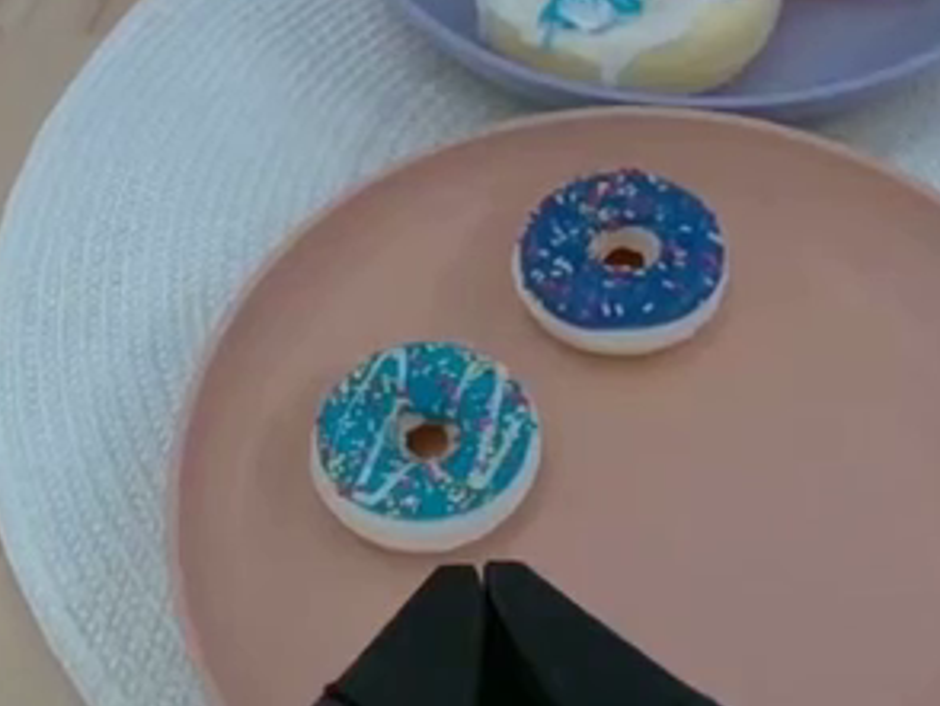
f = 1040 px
Moving the purple plate near (x=871, y=27) the least distance sideways to touch a side border, which border, left or right, would it touch? Return JSON. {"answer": "right"}
Were the photo reflected across its vertical midline, where would the purple plate near (x=871, y=27) end up, left or right? Return JSON. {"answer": "left"}
